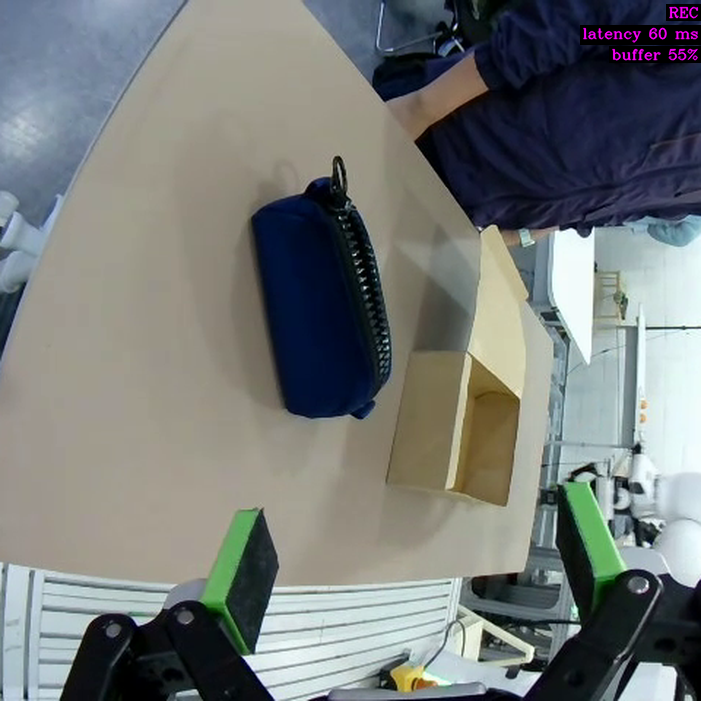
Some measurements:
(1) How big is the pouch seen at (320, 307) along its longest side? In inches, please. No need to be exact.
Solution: 8 in
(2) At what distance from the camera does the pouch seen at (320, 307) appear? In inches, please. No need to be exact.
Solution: 18 in
